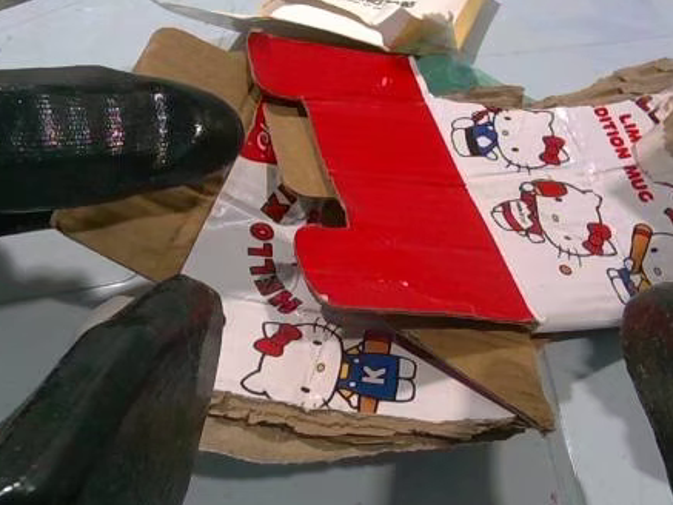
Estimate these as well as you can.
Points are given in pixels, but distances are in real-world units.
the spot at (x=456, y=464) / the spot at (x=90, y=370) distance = 10.0 centimetres
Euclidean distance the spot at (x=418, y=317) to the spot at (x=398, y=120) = 7.8 centimetres
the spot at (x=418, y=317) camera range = 15.3 centimetres
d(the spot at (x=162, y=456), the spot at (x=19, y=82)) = 7.7 centimetres
